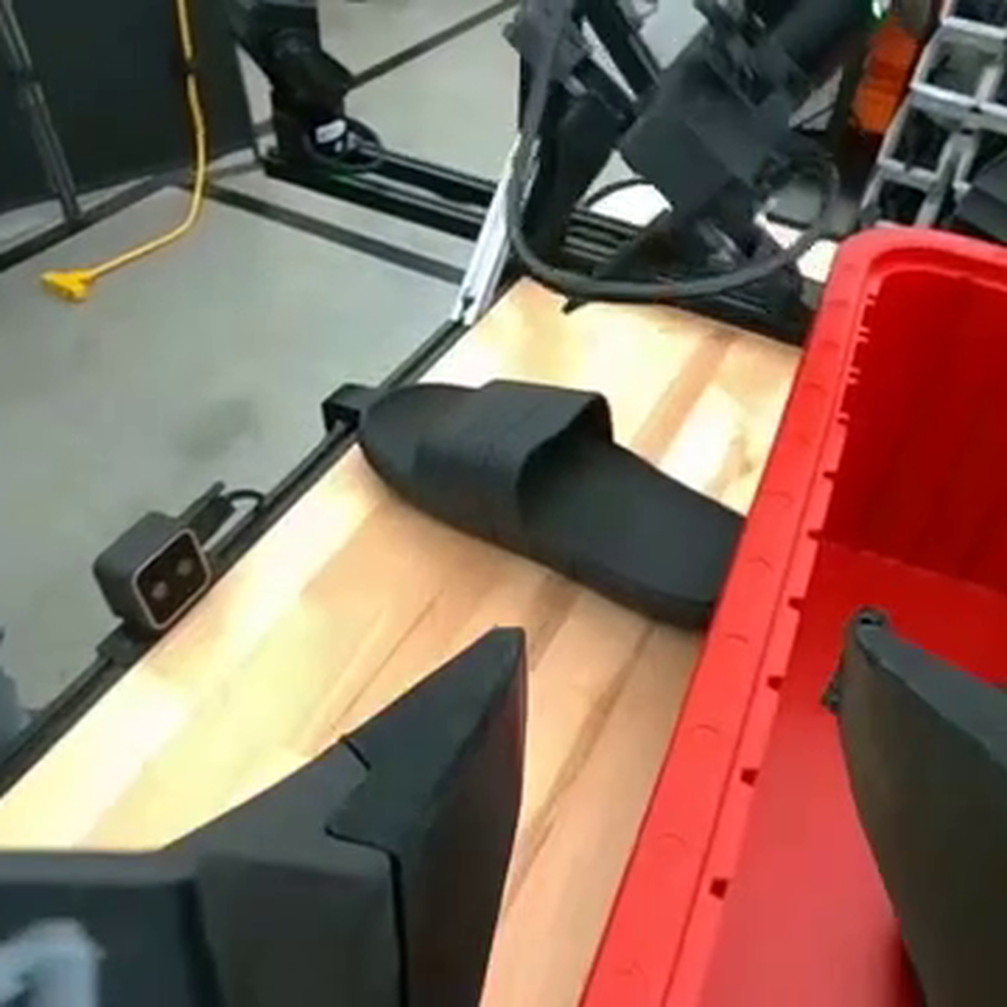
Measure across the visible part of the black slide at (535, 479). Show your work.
Physical size ~ 10.4 cm
Edges: (504, 546), (577, 389)
Size in pixels = sqrt((577 - 504)**2 + (546 - 389)**2) = 173 px
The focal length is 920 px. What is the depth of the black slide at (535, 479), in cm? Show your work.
Distance from the camera = focal length * physical size / size in pixels = 920 * 10.4 / 173 = 55.3 cm
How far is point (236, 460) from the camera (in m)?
1.720
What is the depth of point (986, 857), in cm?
7.3
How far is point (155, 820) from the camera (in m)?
0.422
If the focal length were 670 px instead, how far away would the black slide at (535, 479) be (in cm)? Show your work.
Distance from the camera = focal length * physical size / size in pixels = 670 * 10.4 / 173 = 40.3 cm
